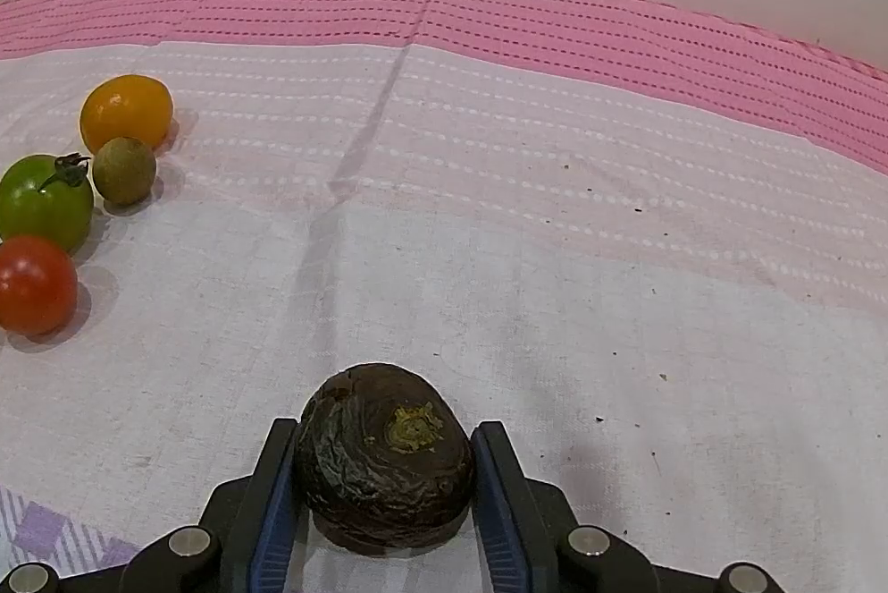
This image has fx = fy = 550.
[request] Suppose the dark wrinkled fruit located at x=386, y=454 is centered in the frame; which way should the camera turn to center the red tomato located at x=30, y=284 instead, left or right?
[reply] Left
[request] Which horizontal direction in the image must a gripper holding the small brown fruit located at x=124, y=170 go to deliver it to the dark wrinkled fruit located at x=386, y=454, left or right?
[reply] Right
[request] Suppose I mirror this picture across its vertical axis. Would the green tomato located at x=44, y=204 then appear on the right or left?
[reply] Right
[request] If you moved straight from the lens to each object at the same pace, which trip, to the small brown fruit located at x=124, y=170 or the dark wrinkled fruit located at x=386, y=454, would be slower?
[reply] The small brown fruit
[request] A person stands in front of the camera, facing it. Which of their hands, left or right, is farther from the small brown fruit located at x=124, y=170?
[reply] Left
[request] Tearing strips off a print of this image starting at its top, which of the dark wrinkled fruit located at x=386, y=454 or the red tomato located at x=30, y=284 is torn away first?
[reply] The red tomato
